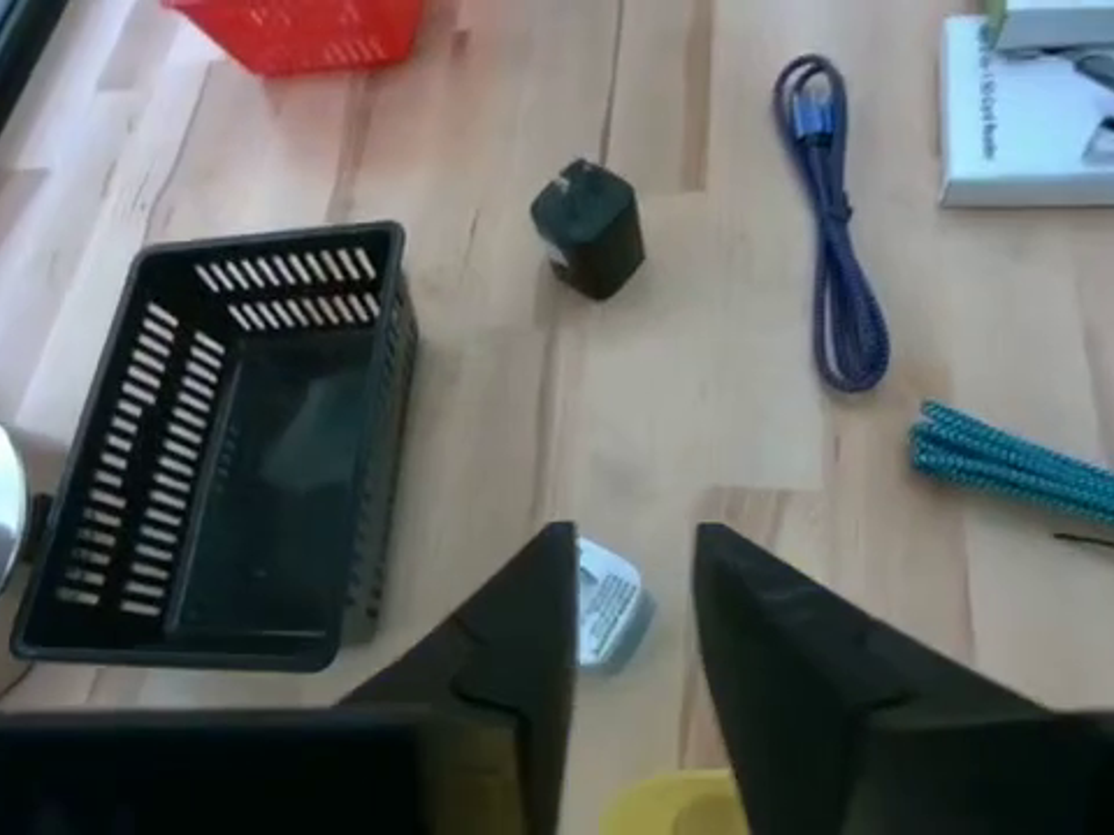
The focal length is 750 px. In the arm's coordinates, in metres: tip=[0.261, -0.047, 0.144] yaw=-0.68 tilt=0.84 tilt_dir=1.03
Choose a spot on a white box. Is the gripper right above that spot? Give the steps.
White box: at (1105, 126)
Spot straight below the gripper: (673, 695)
Error right in the image ≈ 0.168 m
Error up in the image ≈ 0.183 m
Image right, in the arm's axes = (cos(yaw), sin(yaw)) = (cos(-0.68), sin(-0.68)) = (0.778, -0.629)
Image up, in the arm's axes = (-sin(yaw), cos(yaw)) = (0.629, 0.778)
Move = error right × image right + error up × image up = 0.168 × (0.778, -0.629) + 0.183 × (0.629, 0.778) = (0.246, 0.037) m
Goal = tip + move = (0.261, -0.047) + (0.246, 0.037) = (0.507, -0.010) m
Length of the move = √(0.246² + 0.037²) = 0.249 m
Lined up (within 0.02 m)? 0.249 ≥ 0.02, so no
